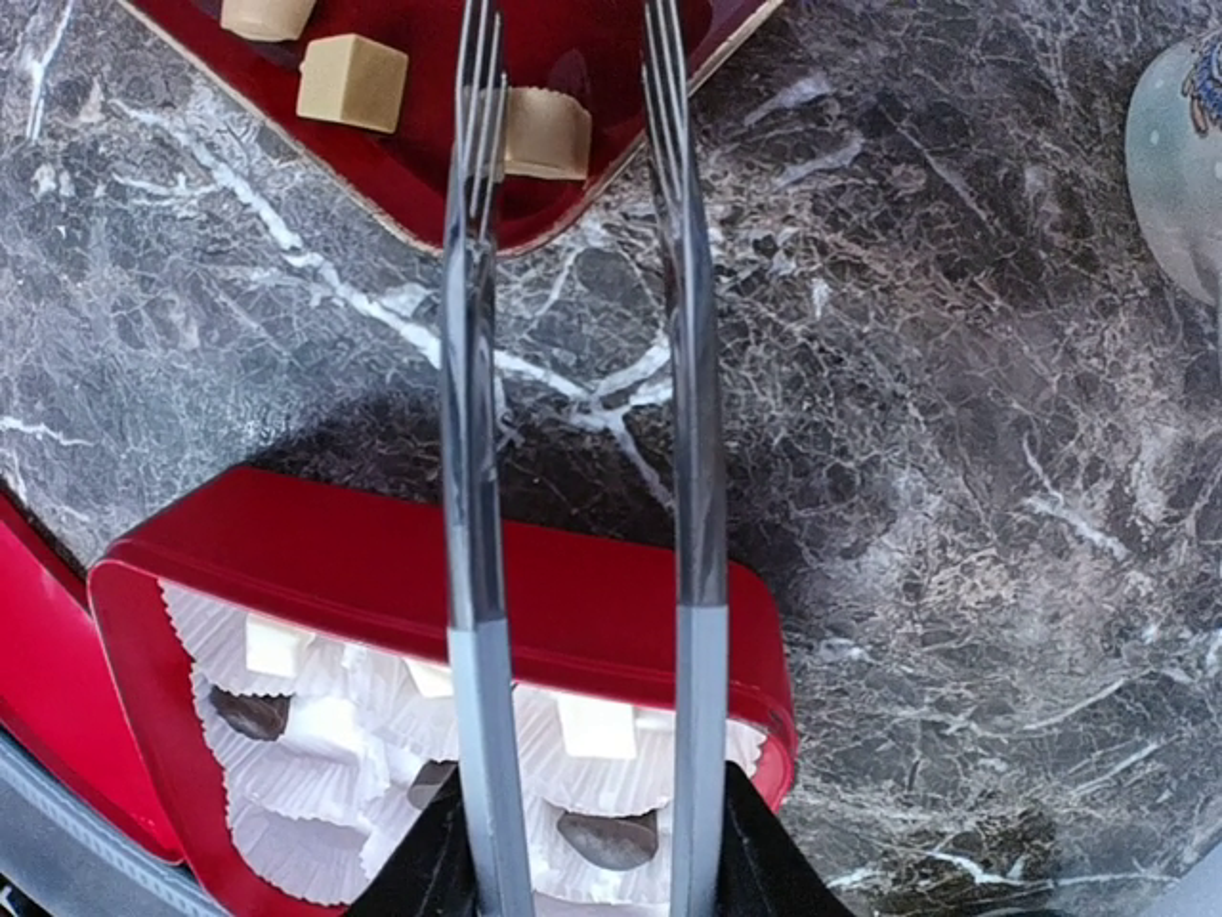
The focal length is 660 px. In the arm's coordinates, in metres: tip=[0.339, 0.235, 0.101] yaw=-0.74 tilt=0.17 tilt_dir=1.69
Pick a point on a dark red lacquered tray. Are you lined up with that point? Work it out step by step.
Dark red lacquered tray: at (575, 46)
Spot straight below the gripper: (619, 661)
Error right in the image: about -0.014 m
Error up in the image: about 0.127 m
Image right, in the arm's axes = (cos(yaw), sin(yaw)) = (cos(-0.74), sin(-0.74)) = (0.738, -0.674)
Image up, in the arm's axes = (-sin(yaw), cos(yaw)) = (0.674, 0.738)
Move = error right * image right + error up * image up = -0.014 * (0.738, -0.674) + 0.127 * (0.674, 0.738) = (0.075, 0.103) m
Target = tip + move = (0.339, 0.235) + (0.075, 0.103) = (0.414, 0.338) m
Length of the move = sqrt(0.075^2 + 0.103^2) = 0.127 m
Lined up (within 0.02 m)? 0.127 >= 0.02, so no
